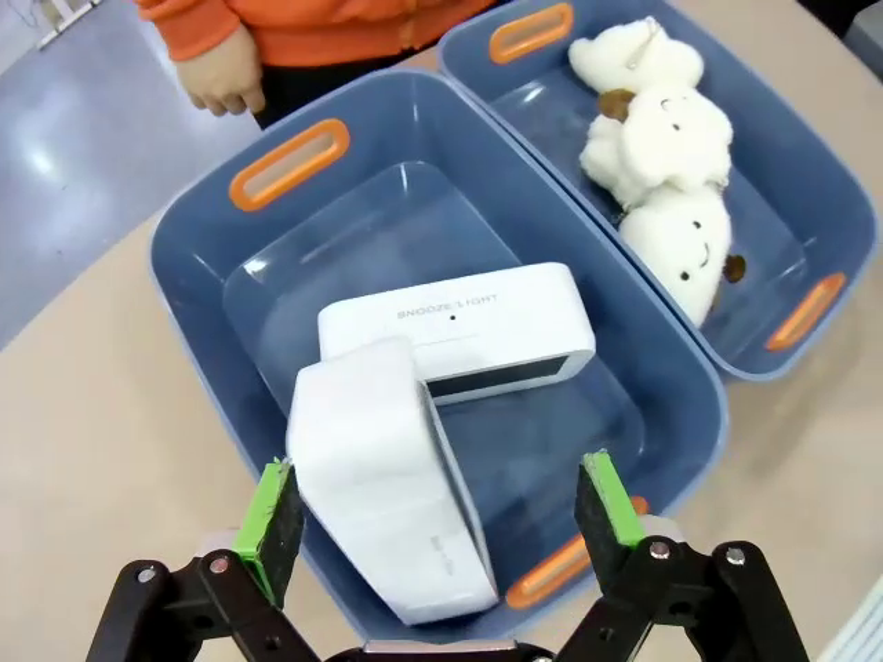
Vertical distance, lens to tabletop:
308 mm
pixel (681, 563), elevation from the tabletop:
205 mm
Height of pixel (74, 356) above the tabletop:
0 mm
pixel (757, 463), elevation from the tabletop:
0 mm
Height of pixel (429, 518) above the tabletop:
125 mm
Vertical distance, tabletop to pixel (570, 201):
96 mm
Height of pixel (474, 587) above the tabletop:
88 mm
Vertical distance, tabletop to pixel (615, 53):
60 mm
